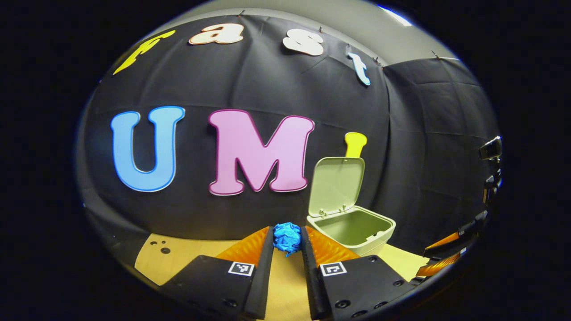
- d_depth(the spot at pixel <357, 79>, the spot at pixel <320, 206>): 19 centimeters
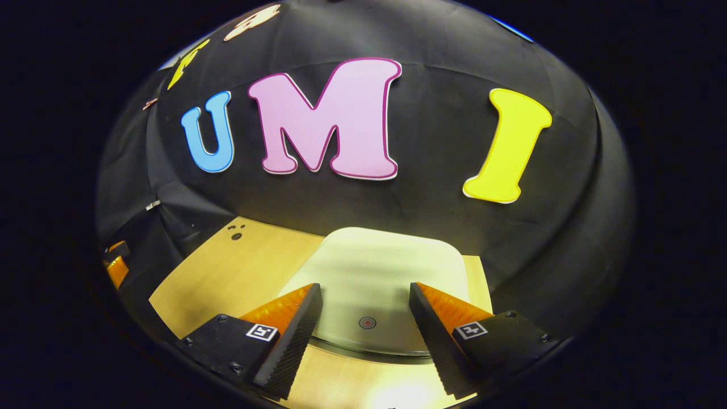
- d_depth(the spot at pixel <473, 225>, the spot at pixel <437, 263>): 22 centimeters
